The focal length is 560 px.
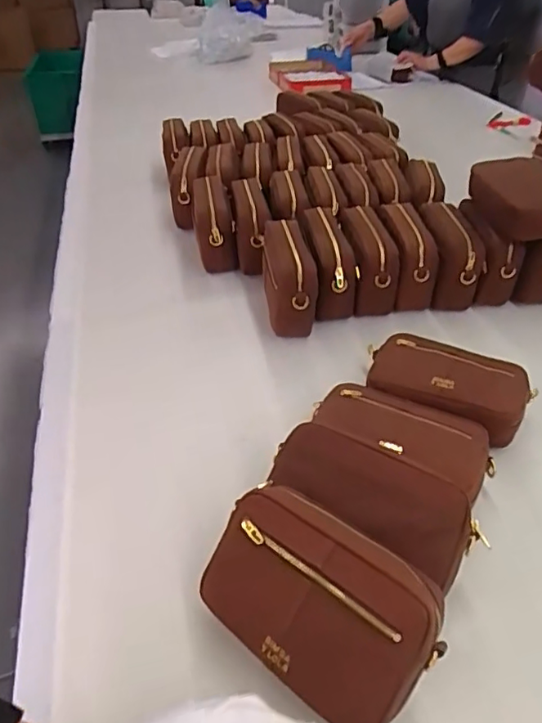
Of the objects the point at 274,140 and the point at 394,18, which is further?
the point at 394,18

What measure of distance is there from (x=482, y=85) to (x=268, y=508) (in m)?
2.113

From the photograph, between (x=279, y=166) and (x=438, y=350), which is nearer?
(x=438, y=350)

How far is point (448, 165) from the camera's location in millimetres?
1666

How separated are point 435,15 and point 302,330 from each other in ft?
6.821

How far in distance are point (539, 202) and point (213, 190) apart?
56.3 cm

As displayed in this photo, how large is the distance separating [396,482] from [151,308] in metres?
0.542

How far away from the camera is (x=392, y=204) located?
3.078ft

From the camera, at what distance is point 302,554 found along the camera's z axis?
18.24 inches

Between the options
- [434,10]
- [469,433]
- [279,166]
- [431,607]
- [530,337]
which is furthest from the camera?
[434,10]

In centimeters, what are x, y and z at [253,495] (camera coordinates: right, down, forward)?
(-1.5, 11.8, 50.3)

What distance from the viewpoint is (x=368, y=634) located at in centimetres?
42.8

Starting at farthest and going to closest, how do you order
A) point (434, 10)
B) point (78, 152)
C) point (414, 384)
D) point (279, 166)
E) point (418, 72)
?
1. point (434, 10)
2. point (418, 72)
3. point (78, 152)
4. point (279, 166)
5. point (414, 384)

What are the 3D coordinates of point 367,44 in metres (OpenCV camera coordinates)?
(0.401, -1.320, 2.277)

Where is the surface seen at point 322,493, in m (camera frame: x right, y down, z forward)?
(0.049, 0.125, 0.539)

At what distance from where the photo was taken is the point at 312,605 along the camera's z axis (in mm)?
449

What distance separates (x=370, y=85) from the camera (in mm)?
1999

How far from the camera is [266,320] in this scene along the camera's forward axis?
2.822ft

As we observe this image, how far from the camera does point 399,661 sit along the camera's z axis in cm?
41.8

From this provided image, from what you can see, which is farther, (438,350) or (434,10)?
(434,10)

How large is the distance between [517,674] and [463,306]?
1.803 ft

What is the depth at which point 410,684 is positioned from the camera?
0.424 meters

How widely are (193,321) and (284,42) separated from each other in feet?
7.249
